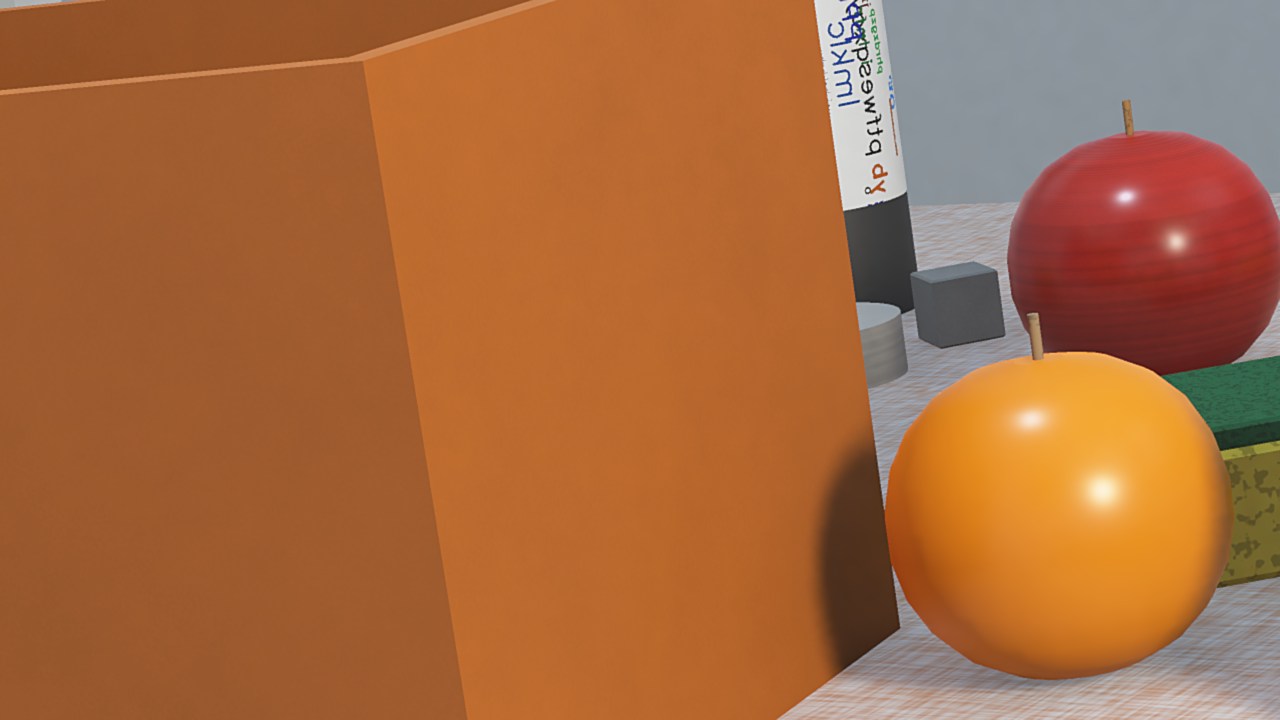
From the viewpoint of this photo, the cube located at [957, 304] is 1.260 metres away.
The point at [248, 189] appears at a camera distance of 0.740 metres.
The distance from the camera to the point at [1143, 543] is 0.828 metres.
